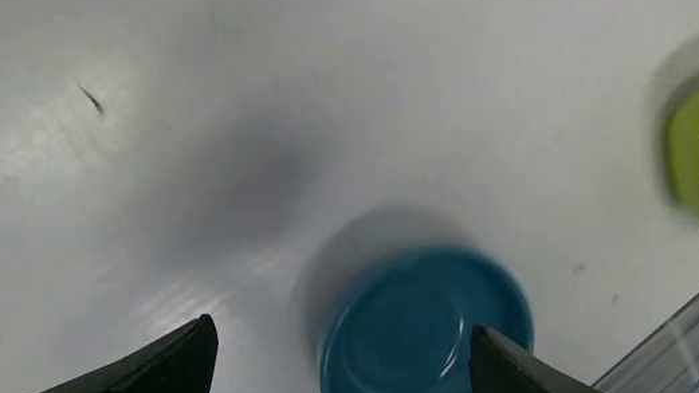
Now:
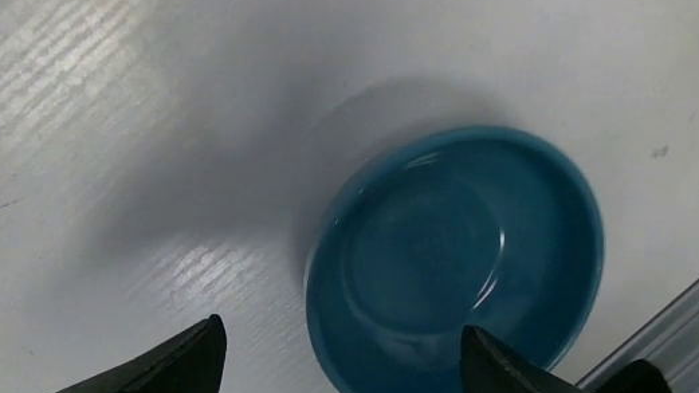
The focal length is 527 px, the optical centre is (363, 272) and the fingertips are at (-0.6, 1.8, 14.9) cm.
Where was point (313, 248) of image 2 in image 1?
[323, 329]
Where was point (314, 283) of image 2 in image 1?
[326, 353]
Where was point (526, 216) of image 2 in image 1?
[478, 309]
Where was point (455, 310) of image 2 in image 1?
[426, 378]
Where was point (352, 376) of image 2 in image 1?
out of view
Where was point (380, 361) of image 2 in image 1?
out of view
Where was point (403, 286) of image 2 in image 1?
[388, 358]
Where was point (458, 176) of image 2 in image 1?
[429, 278]
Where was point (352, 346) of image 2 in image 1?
out of view
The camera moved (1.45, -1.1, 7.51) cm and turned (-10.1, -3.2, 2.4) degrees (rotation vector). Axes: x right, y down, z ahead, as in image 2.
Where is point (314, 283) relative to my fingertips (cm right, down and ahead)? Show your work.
Match in image 1: (326, 353)
Lens distortion: small
Without the rotation = (326, 353) rotated by (10.1, 3.2, -2.4) degrees = (357, 260)
Disparity in x = 357 - 314 = 43 px
Pixels from centre = 357 - 363 = -6 px
Depth = (focal length * move right - pixels from centre * move ahead) / disparity = (527 * 1.45 - (-6) * 7.51) / 43 = (764.15 - (-45.06)) / 43 = 809.21 / 43 = 18.8 cm
Right of the camera = (x - centre x) * depth / focal length = (314 - 363) * 18.8 / 527 = -1.7 cm
Down from the camera = (y - centre y) * depth / focal length = (283 - 272) * 18.8 / 527 = 0.4 cm
Offset = (right, down, depth) - fingertips = (-1.7, 0.4, 18.8) - (-0.6, 1.8, 14.9) = (-1.1, -1.4, 3.9) cm
If I closed now, would that point be between the fingertips? no
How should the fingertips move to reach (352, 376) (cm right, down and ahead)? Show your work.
Match in image 1: out of view, so can't triangulate
Depth by eye ~ 19.6 cm
Right of the camera = (x - centre x) * depth / focal length = (352 - 363) * 19.6 / 527 = -0.4 cm
Down from the camera = (y - centre y) * depth / focal length = (376 - 272) * 19.6 / 527 = 3.9 cm
Offset = (right, down, depth) - fingertips = (-0.4, 3.9, 19.6) - (-0.6, 1.8, 14.9) = (0.2, 2.1, 4.7) cm
If I closed now, would that point be between the fingertips? no
